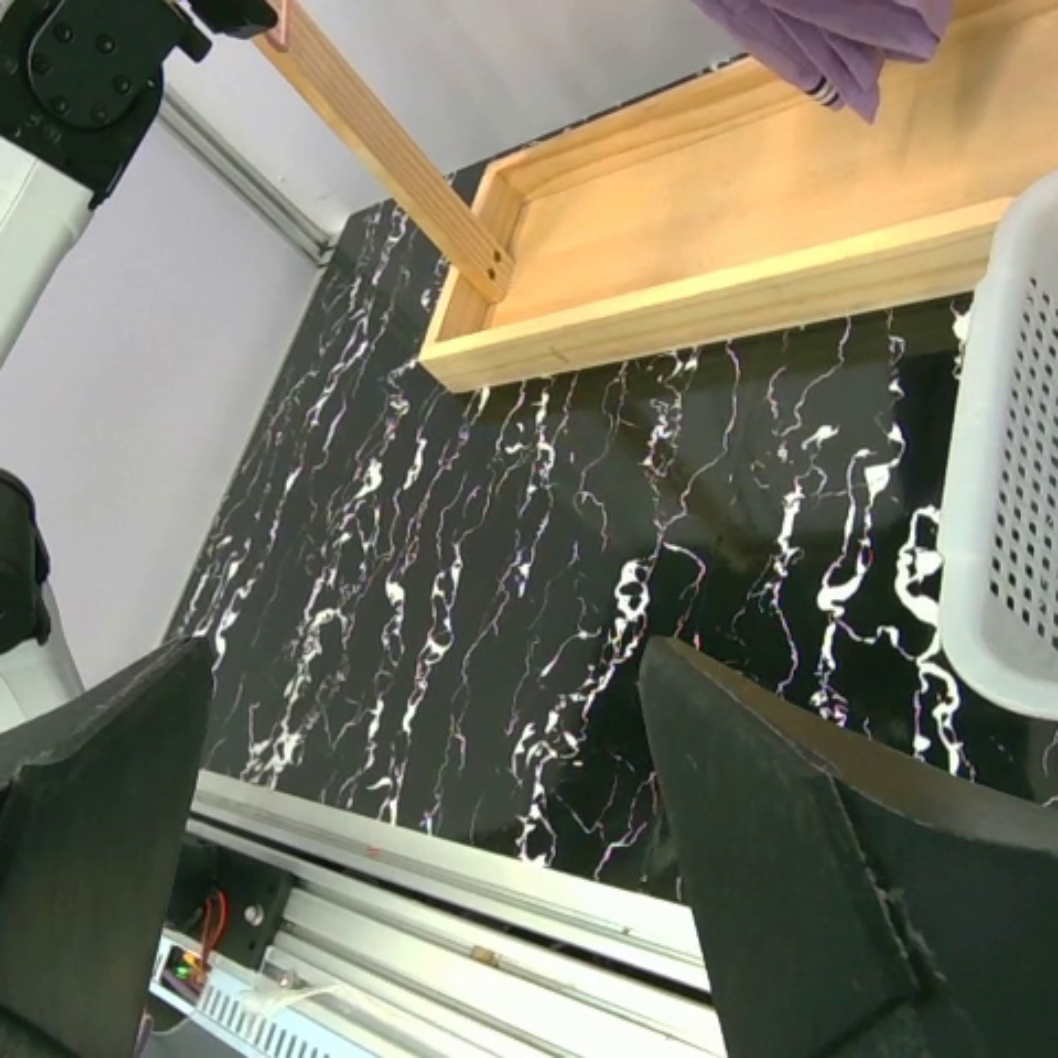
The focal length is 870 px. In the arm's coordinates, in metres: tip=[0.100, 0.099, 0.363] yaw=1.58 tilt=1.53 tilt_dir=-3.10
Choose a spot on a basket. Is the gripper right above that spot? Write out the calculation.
Basket: at (1034, 519)
Where the gripper would land: (935, 965)
Error right in the image ~ 0.106 m
Error up in the image ~ 0.152 m
Image right, in the arm's axes = (cos(yaw), sin(yaw)) = (cos(1.58), sin(1.58)) = (-0.009, 1.000)
Image up, in the arm's axes = (-sin(yaw), cos(yaw)) = (-1.000, -0.009)
Move = error right * image right + error up * image up = 0.106 * (-0.009, 1.000) + 0.152 * (-1.000, -0.009) = (-0.153, 0.105) m
Target = tip + move = (0.100, 0.099) + (-0.153, 0.105) = (-0.053, 0.204) m
Length of the move = sqrt((-0.153)**2 + 0.105**2) = 0.186 m
Lined up (within 0.02 m)? 0.186 >= 0.02, so no
